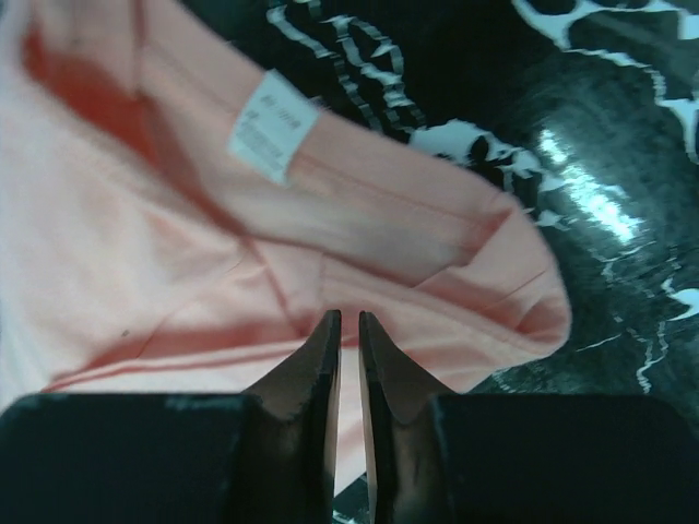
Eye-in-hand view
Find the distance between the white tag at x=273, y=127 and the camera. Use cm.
14.1

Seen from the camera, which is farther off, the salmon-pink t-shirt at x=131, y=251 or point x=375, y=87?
salmon-pink t-shirt at x=131, y=251

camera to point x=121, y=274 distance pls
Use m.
0.174

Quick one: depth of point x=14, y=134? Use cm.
14.2

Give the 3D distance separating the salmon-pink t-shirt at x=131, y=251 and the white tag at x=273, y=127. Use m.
0.077

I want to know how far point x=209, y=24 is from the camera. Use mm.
144

